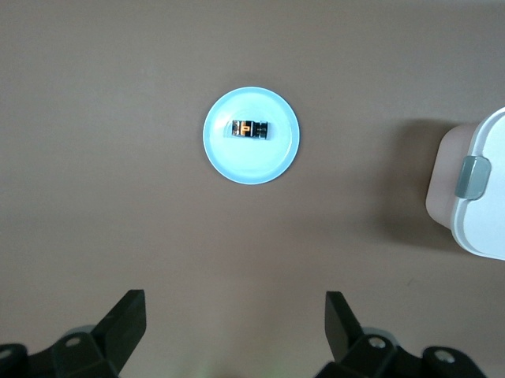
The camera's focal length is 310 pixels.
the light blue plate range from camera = 605 millimeters
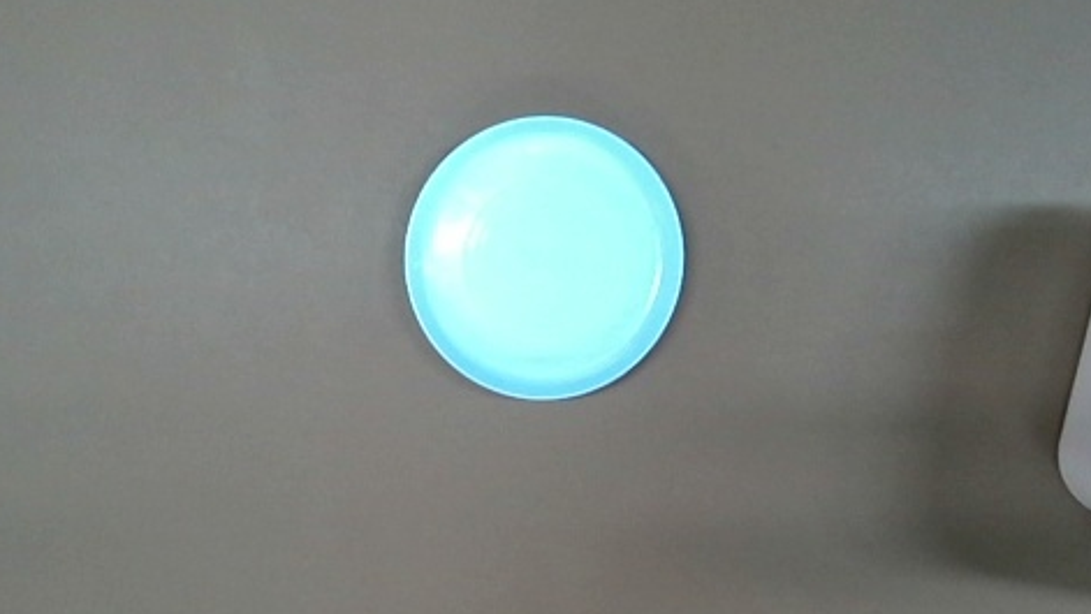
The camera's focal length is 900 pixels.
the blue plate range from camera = 600 millimeters
